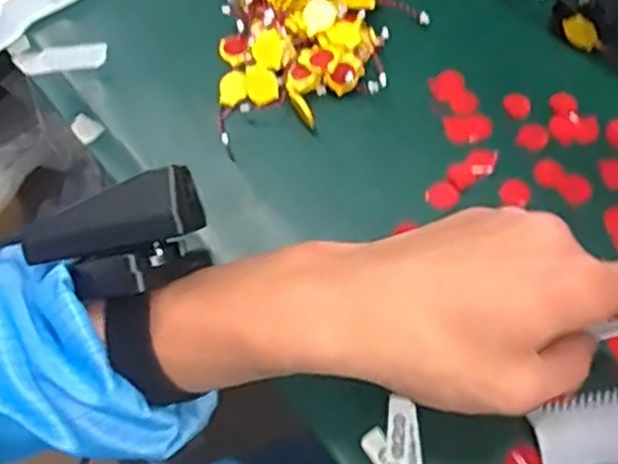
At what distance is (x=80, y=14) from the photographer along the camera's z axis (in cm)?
48.4

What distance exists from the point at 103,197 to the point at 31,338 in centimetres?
6.2

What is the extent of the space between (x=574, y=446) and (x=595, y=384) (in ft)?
0.101

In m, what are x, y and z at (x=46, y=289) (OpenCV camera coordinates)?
(-0.103, 0.022, 0.283)

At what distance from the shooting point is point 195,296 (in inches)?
11.39

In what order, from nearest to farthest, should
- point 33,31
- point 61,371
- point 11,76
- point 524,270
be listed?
point 524,270 → point 61,371 → point 33,31 → point 11,76

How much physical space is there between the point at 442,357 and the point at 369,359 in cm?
2.6

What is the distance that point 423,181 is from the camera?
15.71 inches

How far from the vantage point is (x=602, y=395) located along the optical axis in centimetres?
33.7

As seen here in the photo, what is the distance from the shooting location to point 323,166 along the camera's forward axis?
0.413m

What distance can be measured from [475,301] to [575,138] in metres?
0.191

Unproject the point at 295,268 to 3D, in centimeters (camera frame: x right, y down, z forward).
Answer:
(-0.5, 1.4, 28.5)

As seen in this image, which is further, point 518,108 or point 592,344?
point 518,108

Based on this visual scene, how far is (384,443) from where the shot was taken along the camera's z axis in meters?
0.339

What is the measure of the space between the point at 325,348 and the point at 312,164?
17.0 cm

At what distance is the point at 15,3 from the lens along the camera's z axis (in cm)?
46.7

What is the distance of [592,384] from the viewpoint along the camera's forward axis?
34.0 centimetres

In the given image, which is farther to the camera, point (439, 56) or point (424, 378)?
point (439, 56)

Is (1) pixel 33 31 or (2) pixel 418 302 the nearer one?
(2) pixel 418 302

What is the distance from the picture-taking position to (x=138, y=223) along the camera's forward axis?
284mm

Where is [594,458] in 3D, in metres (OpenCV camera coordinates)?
(0.127, 0.099, 0.327)

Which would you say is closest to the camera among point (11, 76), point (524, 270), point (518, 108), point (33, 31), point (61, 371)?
point (524, 270)

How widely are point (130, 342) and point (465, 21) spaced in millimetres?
291
